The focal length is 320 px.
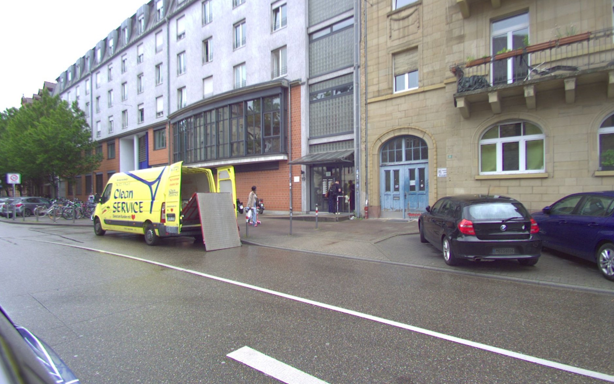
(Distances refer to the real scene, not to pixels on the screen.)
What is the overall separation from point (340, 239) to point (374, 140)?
20.9 feet

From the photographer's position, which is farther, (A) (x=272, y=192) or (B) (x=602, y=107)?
(A) (x=272, y=192)

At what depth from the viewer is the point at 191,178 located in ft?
38.7

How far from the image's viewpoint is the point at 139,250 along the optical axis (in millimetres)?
10486

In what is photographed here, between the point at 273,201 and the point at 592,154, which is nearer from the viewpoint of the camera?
the point at 592,154

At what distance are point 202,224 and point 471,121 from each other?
10.1 m

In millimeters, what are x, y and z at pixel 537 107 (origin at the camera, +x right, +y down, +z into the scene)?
(7656, -2727, 10856)

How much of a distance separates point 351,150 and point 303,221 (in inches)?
166

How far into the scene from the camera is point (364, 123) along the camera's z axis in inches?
608

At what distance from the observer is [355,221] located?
14618 mm

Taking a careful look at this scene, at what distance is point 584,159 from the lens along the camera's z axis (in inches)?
400

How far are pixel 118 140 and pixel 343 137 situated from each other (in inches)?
1091

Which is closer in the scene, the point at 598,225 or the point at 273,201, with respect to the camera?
the point at 598,225

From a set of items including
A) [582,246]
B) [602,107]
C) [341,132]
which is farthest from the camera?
[341,132]

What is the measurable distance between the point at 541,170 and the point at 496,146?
1704 mm

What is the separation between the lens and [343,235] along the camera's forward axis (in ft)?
35.9

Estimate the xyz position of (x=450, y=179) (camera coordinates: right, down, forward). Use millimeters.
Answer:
(5551, -479, 12663)

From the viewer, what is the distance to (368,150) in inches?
601

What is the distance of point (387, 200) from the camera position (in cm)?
1503

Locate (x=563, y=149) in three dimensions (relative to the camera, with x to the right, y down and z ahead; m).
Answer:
(8.21, -1.31, 10.47)

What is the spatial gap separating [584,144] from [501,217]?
21.8 feet

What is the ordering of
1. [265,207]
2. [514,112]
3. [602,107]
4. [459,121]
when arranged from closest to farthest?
1. [602,107]
2. [514,112]
3. [459,121]
4. [265,207]

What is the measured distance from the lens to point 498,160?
38.8ft
